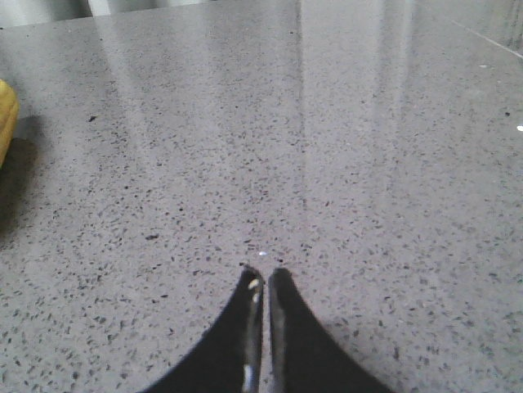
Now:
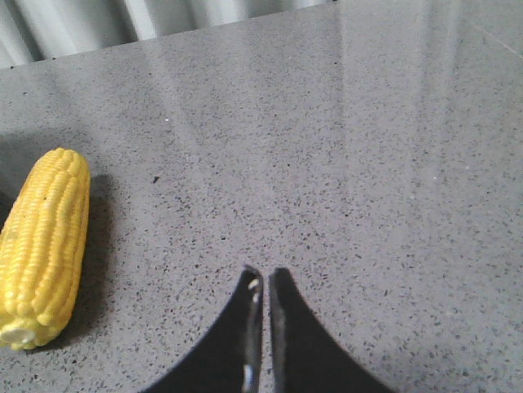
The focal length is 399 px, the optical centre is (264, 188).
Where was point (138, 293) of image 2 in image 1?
[56, 211]
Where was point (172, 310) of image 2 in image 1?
[93, 225]
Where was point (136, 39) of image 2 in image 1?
[90, 15]
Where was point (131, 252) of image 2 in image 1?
[54, 177]
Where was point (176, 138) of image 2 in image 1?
[120, 87]
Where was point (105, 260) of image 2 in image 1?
[22, 184]
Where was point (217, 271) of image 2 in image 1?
[149, 191]
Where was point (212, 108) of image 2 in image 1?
[163, 64]
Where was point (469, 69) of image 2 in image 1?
[419, 37]
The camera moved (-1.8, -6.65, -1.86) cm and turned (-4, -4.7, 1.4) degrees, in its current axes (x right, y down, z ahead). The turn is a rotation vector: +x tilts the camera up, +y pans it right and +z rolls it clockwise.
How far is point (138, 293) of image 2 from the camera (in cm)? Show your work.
In image 1: (56, 211)
Lens distortion: small
With the camera's turn undone = (56, 211) rotated by (4, 4.7, -1.4) degrees = (97, 187)
Parallax in y = 187 - 293 = -106 px
Pixels from centre = 187 - 188 = -1 px
Depth = (focal length * move down - pixels from centre * move ahead) / parallax = (399 * (-6.65) - (-1) * (-1.86)) / (-106) = (-2653.35 - 1.86) / (-106) = -2655.21 / (-106) = 25.0 cm
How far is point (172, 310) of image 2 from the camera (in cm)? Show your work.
In image 1: (93, 225)
Lens distortion: small
With the camera's turn undone = (93, 225) rotated by (4, 4.7, -1.4) degrees = (132, 200)
Parallax in y = 200 - 310 = -110 px
Pixels from centre = 200 - 188 = 12 px
Depth = (focal length * move down - pixels from centre * move ahead) / parallax = (399 * (-6.65) - 12 * (-1.86)) / (-110) = (-2653.35 - (-22.32)) / (-110) = -2631.03 / (-110) = 23.9 cm
